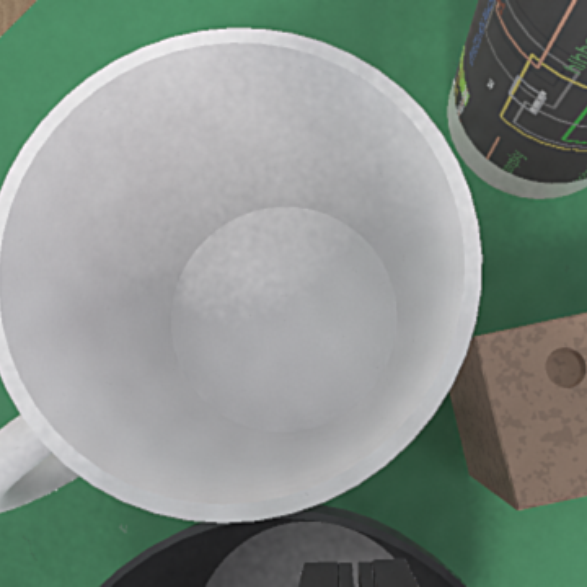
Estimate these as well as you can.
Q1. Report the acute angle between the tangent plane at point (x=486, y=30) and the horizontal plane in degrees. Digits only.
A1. 90

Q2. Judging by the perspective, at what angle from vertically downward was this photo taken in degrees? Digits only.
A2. 11

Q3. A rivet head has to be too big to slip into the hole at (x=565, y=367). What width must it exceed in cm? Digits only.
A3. 0.9

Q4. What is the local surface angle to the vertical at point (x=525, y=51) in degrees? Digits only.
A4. 0

